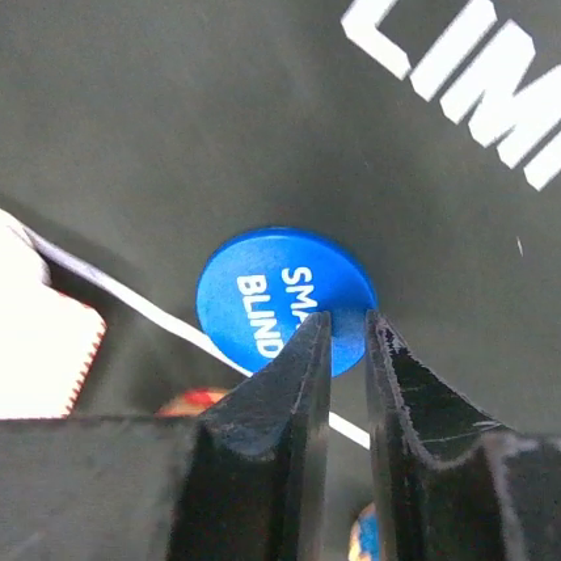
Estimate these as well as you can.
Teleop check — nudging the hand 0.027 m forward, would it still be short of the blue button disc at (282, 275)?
no
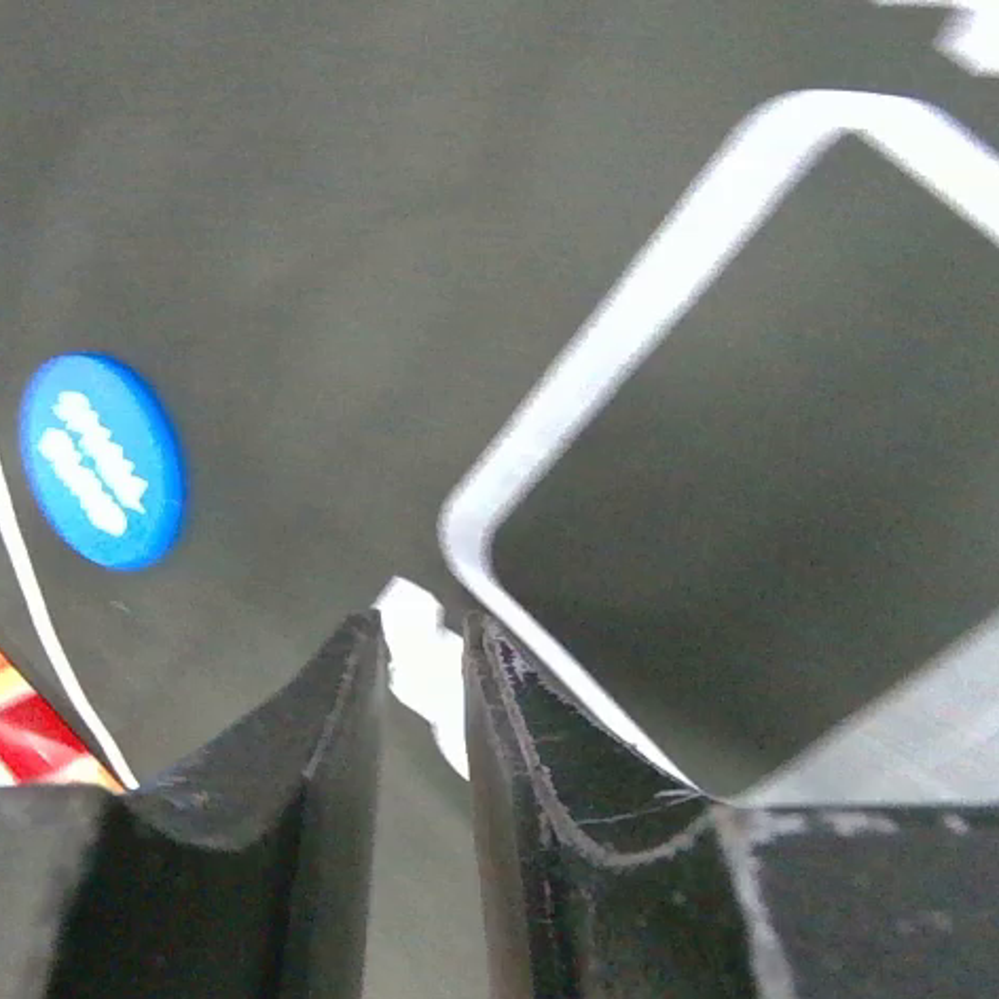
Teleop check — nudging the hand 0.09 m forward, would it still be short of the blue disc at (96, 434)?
no
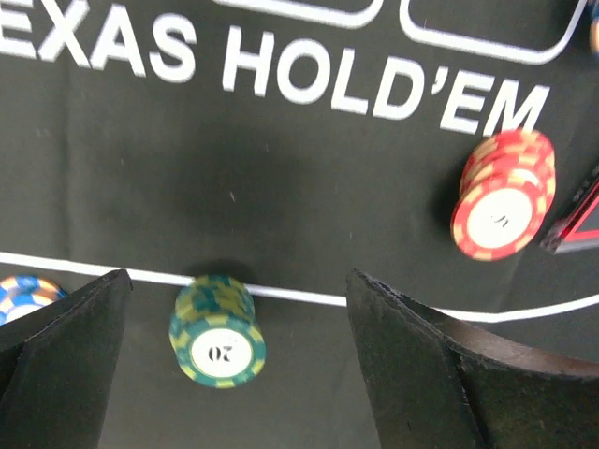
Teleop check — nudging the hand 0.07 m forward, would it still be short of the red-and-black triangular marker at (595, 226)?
no
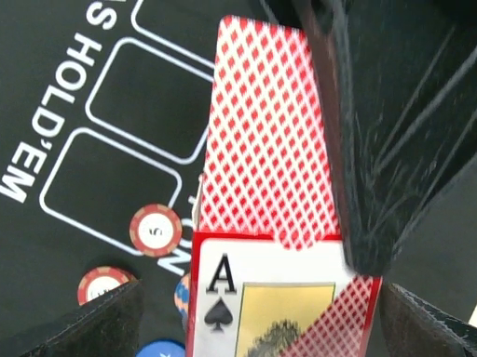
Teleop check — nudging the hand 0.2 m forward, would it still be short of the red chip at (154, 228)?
no
